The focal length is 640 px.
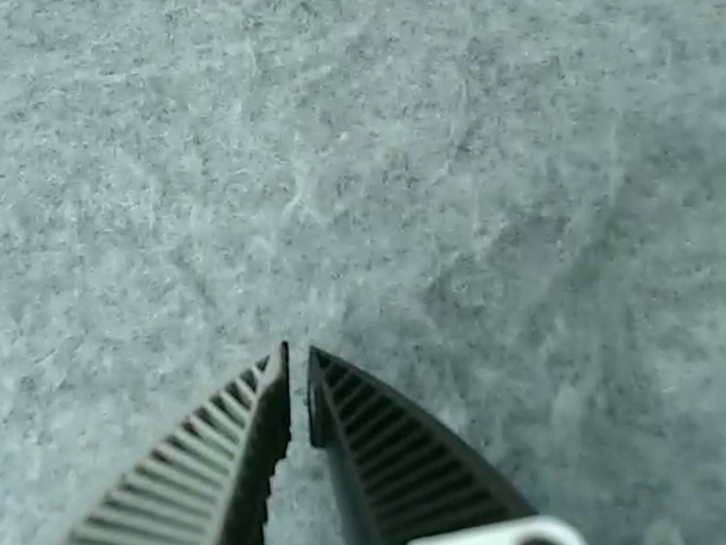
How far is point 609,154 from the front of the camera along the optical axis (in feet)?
0.58

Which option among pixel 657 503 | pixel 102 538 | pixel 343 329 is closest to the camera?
pixel 102 538

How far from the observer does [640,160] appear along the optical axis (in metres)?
0.17

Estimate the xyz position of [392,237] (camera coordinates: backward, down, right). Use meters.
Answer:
(-0.175, -0.010, 0.008)

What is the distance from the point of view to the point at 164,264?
0.18 m

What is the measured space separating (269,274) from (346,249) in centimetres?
2.2

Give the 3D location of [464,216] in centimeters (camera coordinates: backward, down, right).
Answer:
(-17.4, -1.5, 2.8)

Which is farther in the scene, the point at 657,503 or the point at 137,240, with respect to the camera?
the point at 137,240

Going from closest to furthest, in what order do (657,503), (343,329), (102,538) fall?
(102,538)
(657,503)
(343,329)

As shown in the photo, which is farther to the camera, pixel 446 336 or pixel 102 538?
pixel 446 336

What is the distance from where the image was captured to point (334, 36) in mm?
201

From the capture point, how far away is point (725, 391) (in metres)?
0.15

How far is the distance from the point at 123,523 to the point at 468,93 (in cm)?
14.9

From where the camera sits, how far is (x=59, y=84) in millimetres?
207

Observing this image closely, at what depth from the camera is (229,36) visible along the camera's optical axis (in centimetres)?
20.6

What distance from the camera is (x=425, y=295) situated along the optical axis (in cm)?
16.8

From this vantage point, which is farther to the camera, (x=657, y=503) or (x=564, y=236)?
(x=564, y=236)

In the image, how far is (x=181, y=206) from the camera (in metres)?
0.19

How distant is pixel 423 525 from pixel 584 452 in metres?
0.08

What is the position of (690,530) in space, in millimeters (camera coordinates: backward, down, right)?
(-143, 57, 72)

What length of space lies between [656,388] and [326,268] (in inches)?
3.44

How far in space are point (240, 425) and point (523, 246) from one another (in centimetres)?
9.6

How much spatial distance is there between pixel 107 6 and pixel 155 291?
10.8cm
